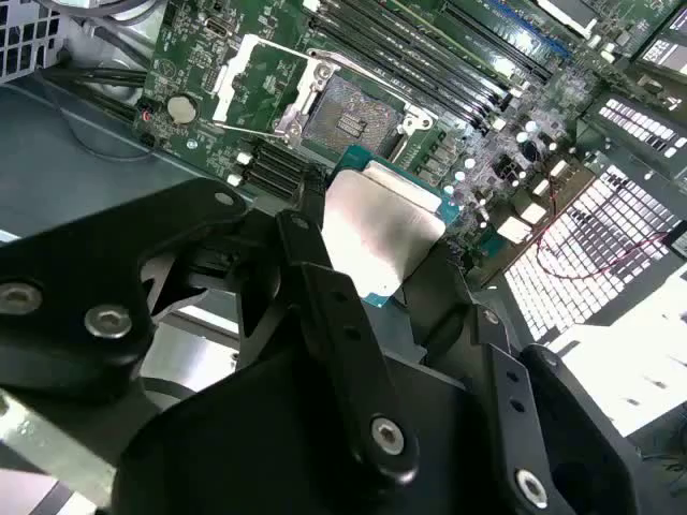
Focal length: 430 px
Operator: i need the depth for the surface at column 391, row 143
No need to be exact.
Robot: 32 cm.
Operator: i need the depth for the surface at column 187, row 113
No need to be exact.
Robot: 31 cm.
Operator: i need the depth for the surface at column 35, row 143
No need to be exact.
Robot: 26 cm.
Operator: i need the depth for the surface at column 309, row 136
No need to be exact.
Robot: 32 cm.
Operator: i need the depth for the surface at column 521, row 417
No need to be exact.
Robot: 8 cm.
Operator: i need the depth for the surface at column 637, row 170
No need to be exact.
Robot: 27 cm.
